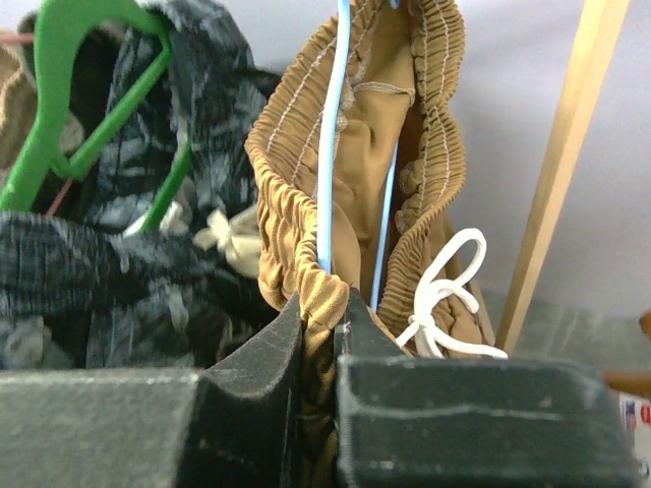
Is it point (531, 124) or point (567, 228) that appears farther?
point (567, 228)

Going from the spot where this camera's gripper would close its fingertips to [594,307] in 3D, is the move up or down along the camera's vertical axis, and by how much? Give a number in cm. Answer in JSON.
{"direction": "down", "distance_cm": 6.9}

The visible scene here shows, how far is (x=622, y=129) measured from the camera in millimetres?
412

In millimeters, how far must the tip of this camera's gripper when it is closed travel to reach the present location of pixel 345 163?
70

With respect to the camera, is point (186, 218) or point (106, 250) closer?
point (106, 250)

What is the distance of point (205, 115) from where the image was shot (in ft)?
1.065

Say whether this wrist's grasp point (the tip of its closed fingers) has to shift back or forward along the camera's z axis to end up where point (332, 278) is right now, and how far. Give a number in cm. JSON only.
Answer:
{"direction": "back", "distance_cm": 2.9}

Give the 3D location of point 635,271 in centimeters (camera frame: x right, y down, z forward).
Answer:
(38.4, 3.5, 52.2)

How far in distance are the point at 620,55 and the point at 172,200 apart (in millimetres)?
393

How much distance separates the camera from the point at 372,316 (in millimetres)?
111

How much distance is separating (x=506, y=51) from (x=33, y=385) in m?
0.453

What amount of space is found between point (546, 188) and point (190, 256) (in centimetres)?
25.8

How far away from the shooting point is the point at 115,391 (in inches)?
1.31

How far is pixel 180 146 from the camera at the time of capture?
337mm

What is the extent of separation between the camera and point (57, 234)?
19.4 cm

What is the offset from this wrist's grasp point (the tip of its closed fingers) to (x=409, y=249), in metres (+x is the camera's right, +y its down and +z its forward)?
(0.033, -0.016, 0.036)

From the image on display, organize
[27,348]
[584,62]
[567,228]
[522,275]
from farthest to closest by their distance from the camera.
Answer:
1. [567,228]
2. [522,275]
3. [584,62]
4. [27,348]

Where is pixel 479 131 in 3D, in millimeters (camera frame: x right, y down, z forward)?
(166, -121, 466)

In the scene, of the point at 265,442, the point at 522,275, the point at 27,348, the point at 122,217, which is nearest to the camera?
the point at 265,442

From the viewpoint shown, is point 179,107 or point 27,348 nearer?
point 27,348

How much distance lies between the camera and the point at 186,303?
0.247m

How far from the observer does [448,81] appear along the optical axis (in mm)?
214

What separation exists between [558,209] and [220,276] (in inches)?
9.94

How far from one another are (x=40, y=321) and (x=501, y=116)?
42.9 cm

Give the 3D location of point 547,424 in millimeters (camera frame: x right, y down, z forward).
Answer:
(16, 13, 30)

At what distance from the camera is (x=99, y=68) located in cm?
35.0

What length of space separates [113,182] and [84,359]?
158mm
